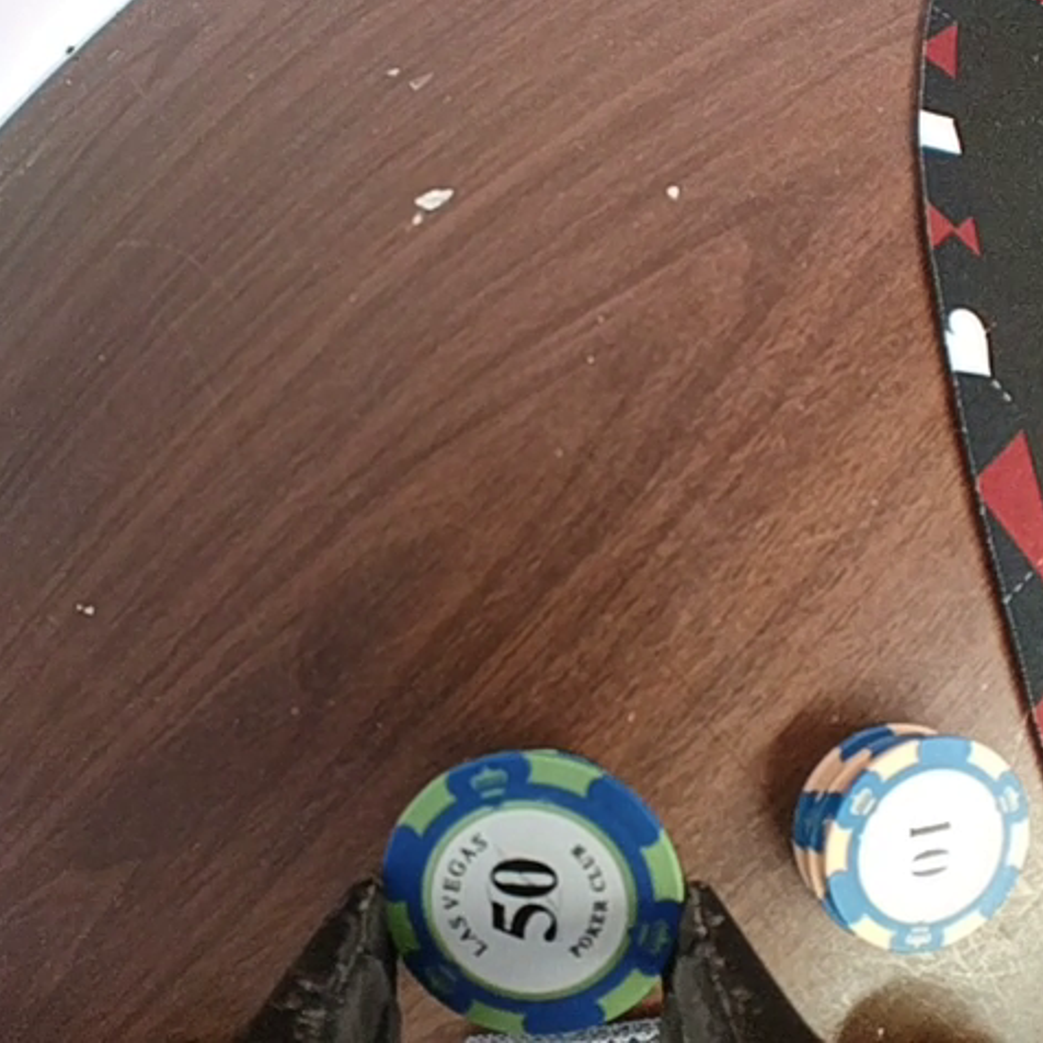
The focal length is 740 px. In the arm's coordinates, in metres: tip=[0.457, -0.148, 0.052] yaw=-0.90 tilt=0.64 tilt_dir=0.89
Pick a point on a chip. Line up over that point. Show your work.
Chip: at (533, 873)
Where the gripper would land: (529, 921)
Gap right in the image ≈ 0.002 m
Gap up in the image ≈ 0.010 m
Image right, in the arm's axes = (cos(yaw), sin(yaw)) = (cos(-0.90), sin(-0.90)) = (0.622, -0.783)
Image up, in the arm's axes = (-sin(yaw), cos(yaw)) = (0.783, 0.622)
Move = gap right * image right + gap up * image up = 0.002 * (0.622, -0.783) + 0.010 * (0.783, 0.622) = (0.009, 0.005) m
New position = tip + move = (0.457, -0.148) + (0.009, 0.005) = (0.466, -0.143) m
Distance to move = sqrt(0.009^2 + 0.005^2) = 0.010 m
Lined up before the move (within 0.02 m)? 0.010 < 0.02, so yes
